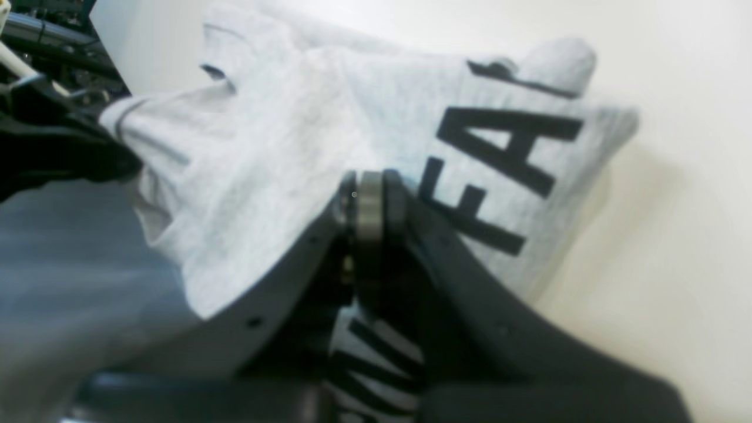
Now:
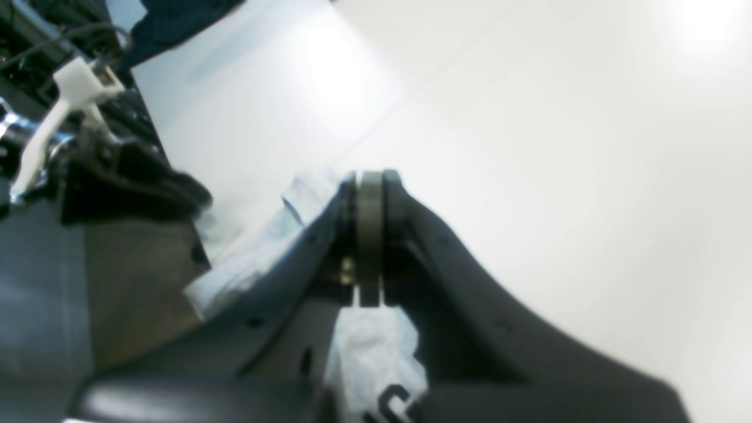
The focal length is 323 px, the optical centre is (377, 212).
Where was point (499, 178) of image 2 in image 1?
out of view
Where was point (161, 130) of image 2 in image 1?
[122, 65]
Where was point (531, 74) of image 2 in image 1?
out of view
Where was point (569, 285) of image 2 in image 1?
[731, 21]
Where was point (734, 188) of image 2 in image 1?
out of view
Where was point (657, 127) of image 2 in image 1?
out of view
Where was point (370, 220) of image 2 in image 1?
moved
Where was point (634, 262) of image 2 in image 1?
out of view
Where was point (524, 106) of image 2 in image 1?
out of view
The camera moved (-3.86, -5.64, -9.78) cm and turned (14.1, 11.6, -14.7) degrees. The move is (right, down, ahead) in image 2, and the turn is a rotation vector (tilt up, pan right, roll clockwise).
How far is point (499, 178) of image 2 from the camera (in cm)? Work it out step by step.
Match in image 1: out of view, so can't triangulate
Estimated depth ≈ 27.8 cm
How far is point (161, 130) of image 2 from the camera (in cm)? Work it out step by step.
Match in image 1: (122, 65)
Lens distortion: small
Without the rotation = (122, 65) rotated by (-14.1, -11.6, 14.7) degrees = (77, 64)
Parallax in x = 77 - 161 = -84 px
Pixels from centre = 77 - 377 = -300 px
Depth = (focal length · move right - pixels from centre · move ahead) / parallax = (323 · (-3.86) - (-300) · (-9.78)) / (-84) = (-1246.78 - 2934) / (-84) = -4180.78 / (-84) = 49.8 cm
